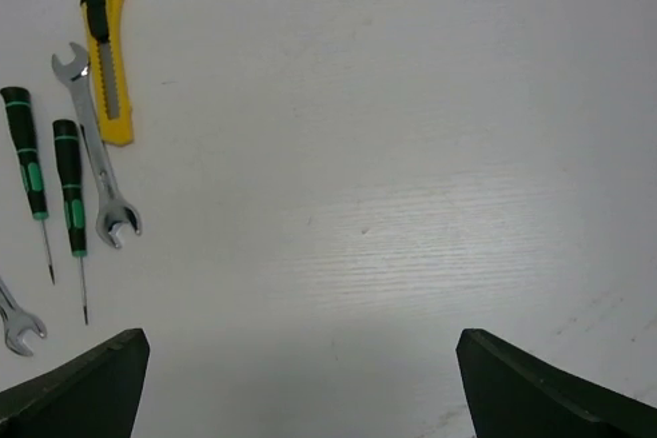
### Is it true that the silver wrench @ x=115, y=210 is anywhere but the right half of the image?
A) no B) yes
B

### To keep clear of the small wrench @ x=20, y=321, which way should the gripper head, right or left, from the camera's view?
A) left B) right
B

### Where would the black-green screwdriver @ x=67, y=146 land, top or bottom, once the image is given a quarter-turn counterclockwise?
A) bottom B) top
A

### Would a gripper entering from the right border of the photo reach the black-green screwdriver @ x=67, y=146 sooner than one entering from the left border?
A) no B) yes
A

